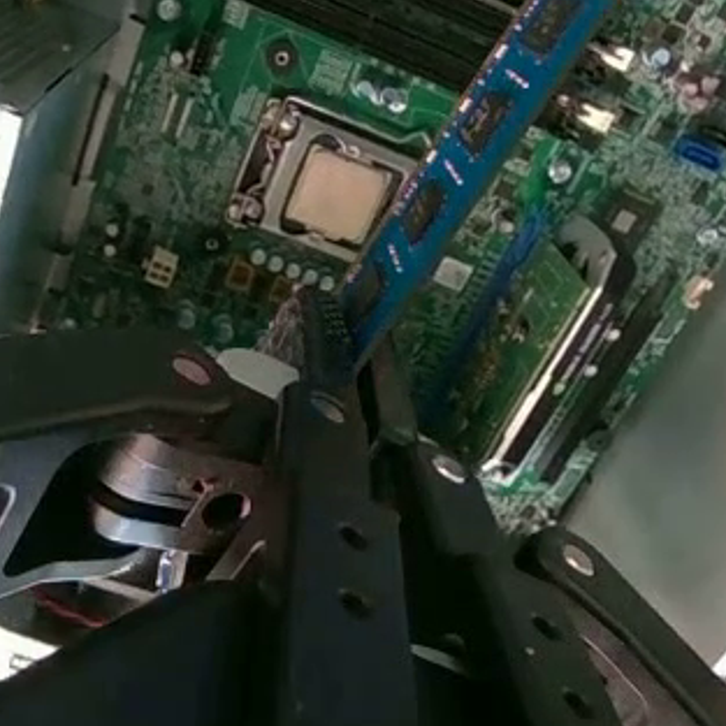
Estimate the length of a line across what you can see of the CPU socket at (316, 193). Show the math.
True span ≈ 4.7 cm
Edges: (298, 242), (344, 124)
Span in the image = √((344 − 298)² + (242 − 124)²) = 127 px
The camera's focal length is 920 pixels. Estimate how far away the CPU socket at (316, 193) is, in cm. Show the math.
Distance = focal length × true span ÷ span in the image = 920 × 4.7 ÷ 127 = 34.0 cm
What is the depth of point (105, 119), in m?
0.343
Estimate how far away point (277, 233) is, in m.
0.356
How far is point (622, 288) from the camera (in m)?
0.301
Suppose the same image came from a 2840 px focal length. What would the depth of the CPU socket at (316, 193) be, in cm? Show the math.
Distance = focal length × true span ÷ span in the image = 2840 × 4.7 ÷ 127 = 105.1 cm
